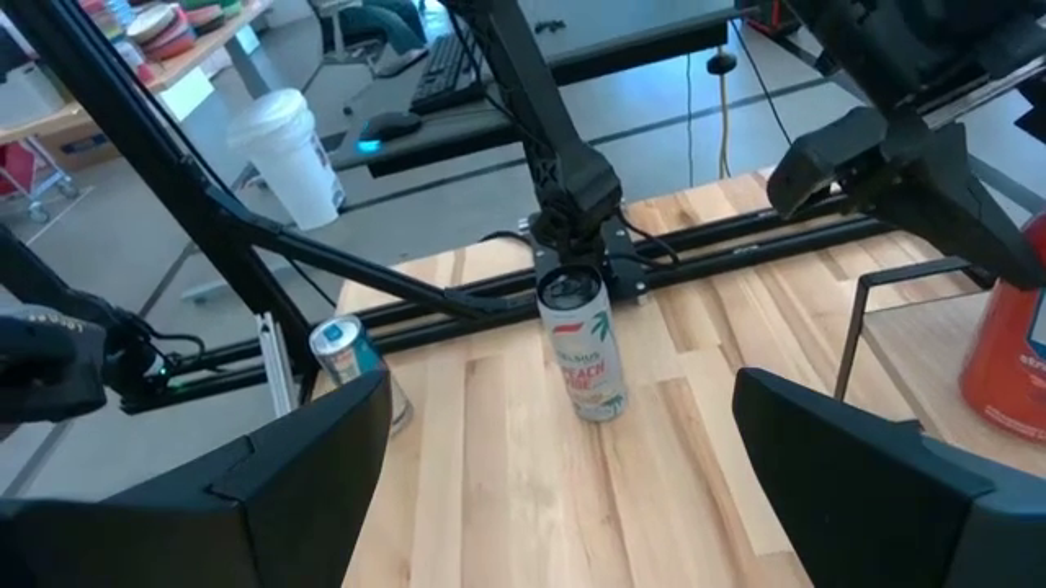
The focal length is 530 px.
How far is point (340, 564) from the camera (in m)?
0.08
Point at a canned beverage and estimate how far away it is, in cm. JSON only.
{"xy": [572, 291], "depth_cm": 42.5}
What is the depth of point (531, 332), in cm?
62.3
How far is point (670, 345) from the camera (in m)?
0.55
